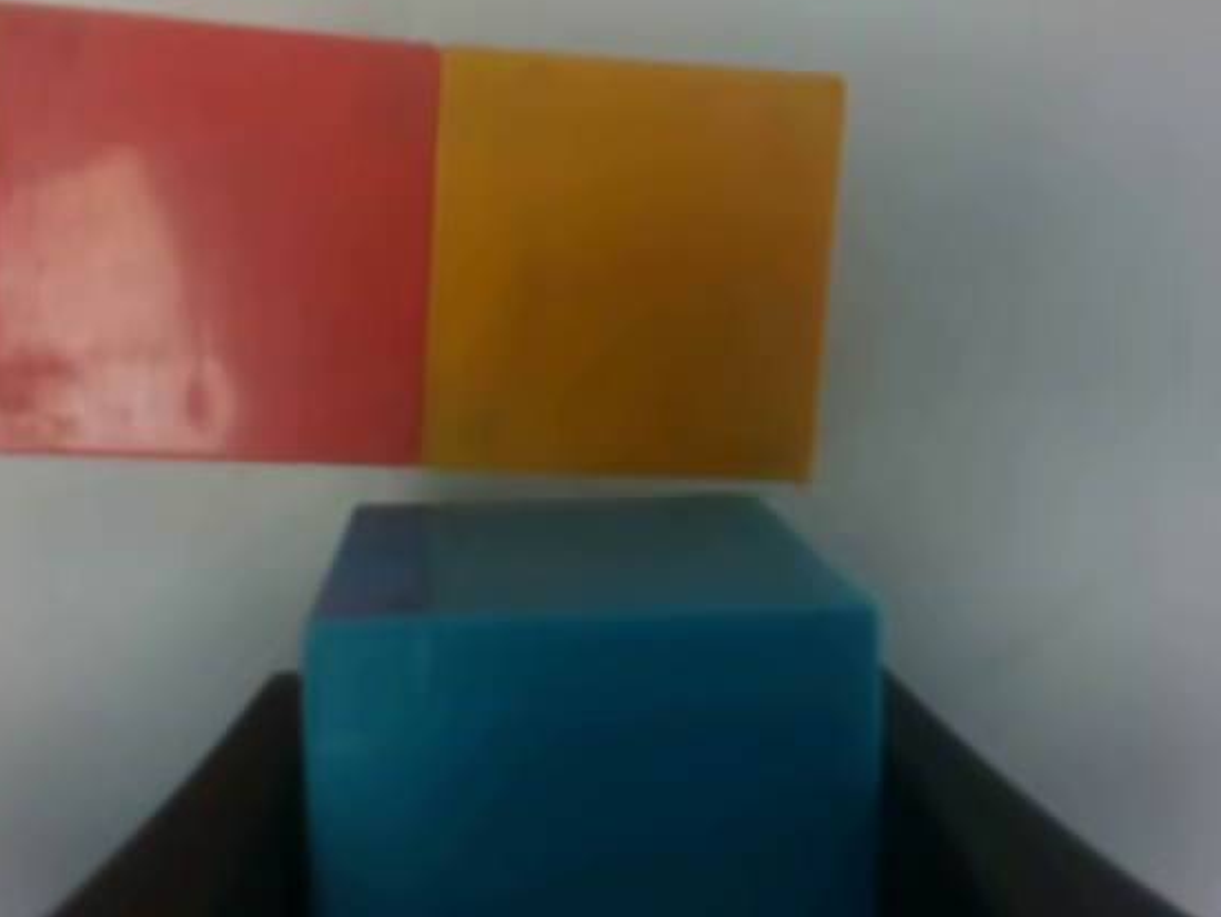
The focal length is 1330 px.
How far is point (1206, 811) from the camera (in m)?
0.095
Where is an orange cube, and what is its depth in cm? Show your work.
Location: (633, 269)
Opposite edges: (617, 472), (645, 62)
Size in the image = √((645 − 617)² + (472 − 62)²) = 411 px
True size ≈ 3.9 cm
Distance = focal length × true size / size in the image = 1330 × 3.9 / 411 = 12.6 cm
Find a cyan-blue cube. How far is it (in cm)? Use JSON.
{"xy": [591, 711], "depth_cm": 10.3}
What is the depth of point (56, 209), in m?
0.121
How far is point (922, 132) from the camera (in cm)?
17.3
